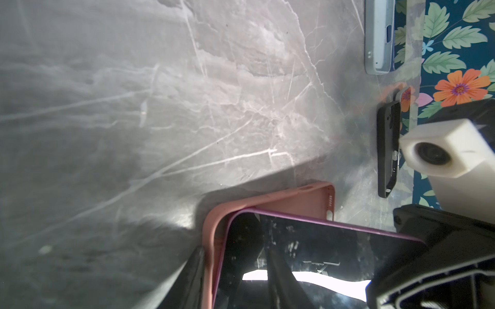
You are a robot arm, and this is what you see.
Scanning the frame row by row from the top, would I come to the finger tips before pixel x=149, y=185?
no
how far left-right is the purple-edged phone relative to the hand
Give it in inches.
2.0 inches to the right
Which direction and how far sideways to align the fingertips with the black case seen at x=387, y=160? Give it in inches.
10.5 inches to the right
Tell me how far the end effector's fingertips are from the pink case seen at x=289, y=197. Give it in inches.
roughly 2.9 inches
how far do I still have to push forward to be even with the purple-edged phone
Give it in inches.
roughly 0.7 inches
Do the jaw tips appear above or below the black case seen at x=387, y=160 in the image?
below
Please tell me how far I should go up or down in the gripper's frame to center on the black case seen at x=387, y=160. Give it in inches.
2.1 inches down
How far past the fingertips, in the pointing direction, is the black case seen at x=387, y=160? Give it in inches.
roughly 8.0 inches
